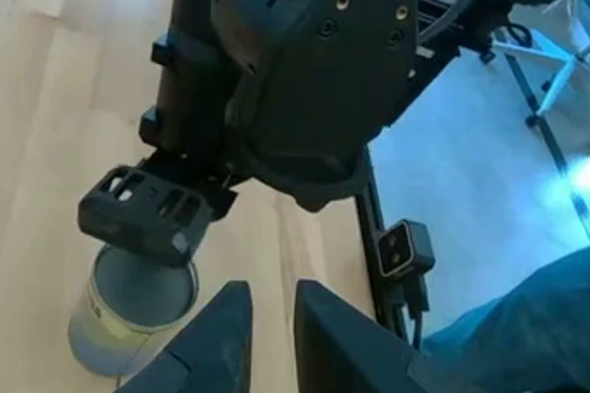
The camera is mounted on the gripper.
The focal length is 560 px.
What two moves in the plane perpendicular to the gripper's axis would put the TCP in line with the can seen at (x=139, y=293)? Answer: Left: 5.8 centimetres, down: 11.3 centimetres.
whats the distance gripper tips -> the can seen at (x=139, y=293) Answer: 24.5 centimetres.
